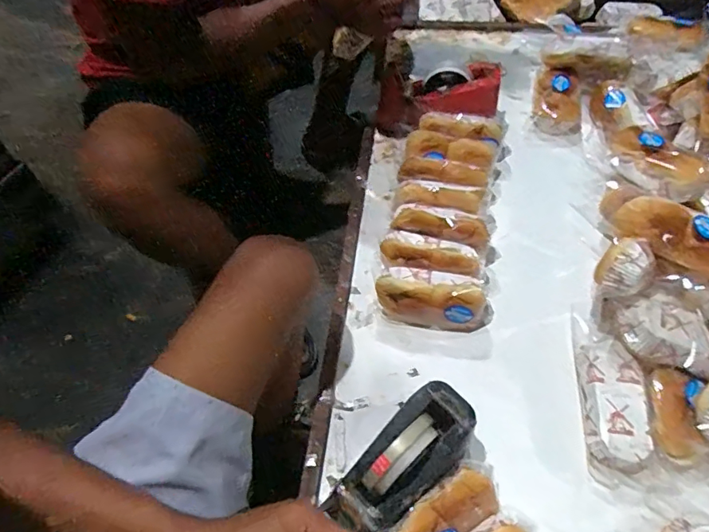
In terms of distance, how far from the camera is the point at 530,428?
0.59 meters

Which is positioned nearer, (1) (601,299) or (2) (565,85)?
(1) (601,299)

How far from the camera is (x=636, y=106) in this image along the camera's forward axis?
0.78 m

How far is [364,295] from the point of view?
68.6 cm

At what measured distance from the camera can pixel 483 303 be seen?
622mm

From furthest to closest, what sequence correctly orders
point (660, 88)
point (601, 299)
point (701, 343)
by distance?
point (660, 88)
point (601, 299)
point (701, 343)

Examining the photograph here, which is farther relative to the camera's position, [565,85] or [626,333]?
[565,85]

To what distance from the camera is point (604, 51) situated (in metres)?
0.80

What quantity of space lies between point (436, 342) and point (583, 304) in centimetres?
20.8

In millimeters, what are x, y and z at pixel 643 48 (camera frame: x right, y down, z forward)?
(493, -372, 828)

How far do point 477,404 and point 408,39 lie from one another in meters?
0.74

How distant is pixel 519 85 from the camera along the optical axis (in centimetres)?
89.3

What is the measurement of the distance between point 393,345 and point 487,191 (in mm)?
254

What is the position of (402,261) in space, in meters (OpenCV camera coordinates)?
(0.066, -0.006, 0.666)

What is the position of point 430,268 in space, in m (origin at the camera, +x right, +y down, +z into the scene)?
(0.102, 0.004, 0.651)

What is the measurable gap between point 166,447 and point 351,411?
0.24 metres

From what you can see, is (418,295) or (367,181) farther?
(367,181)

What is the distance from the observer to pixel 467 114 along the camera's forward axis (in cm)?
77.4

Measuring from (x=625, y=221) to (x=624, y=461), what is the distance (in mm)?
293

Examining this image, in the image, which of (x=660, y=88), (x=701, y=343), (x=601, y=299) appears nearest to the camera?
(x=701, y=343)

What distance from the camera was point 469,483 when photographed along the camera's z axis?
1.653ft

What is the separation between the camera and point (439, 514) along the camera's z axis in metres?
0.49

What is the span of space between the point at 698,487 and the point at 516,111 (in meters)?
0.62
